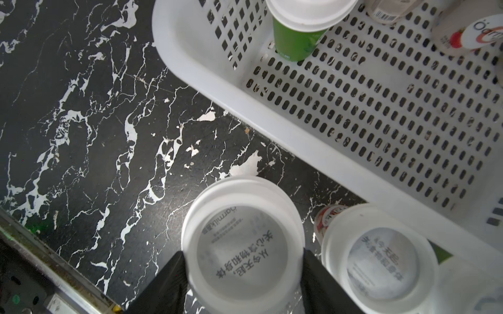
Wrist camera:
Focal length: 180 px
What is the full left/right, up/down, forward/back move of the jaws toward the basket at (340, 165), in meters? right by 0.052, up by 0.042, forward by 0.022
